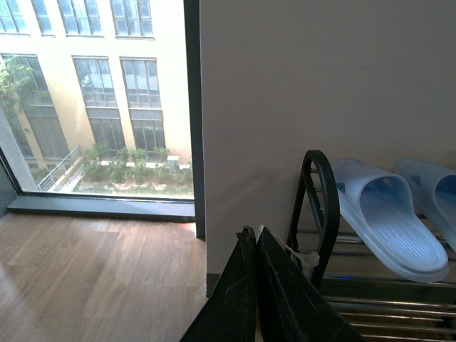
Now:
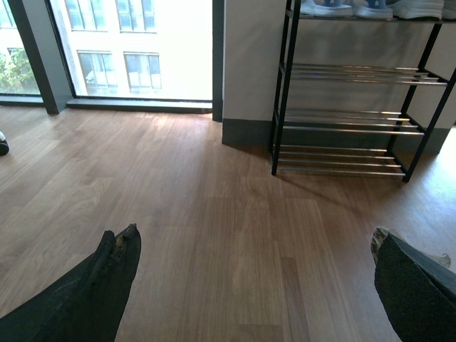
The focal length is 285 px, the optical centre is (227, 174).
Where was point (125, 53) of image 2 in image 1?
[124, 57]
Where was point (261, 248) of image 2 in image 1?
hidden
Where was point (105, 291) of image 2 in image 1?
on the gripper
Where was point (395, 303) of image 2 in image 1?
on the gripper
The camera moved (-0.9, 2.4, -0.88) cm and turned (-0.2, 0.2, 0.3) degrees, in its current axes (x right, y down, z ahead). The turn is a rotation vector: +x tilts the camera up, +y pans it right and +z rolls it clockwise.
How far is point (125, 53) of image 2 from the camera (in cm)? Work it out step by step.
In image 1: (124, 57)
Lens distortion: small
Corrected for the turn = (124, 57) rotated by (0.2, -0.2, -0.3) degrees = (122, 56)
Shift in x = 122 − 125 = -3 px, too small to triangulate
Depth by eye ≈ 154.7 cm
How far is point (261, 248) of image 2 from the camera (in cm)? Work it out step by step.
In image 1: hidden, so can't triangulate
Depth by eye ≈ 73.3 cm
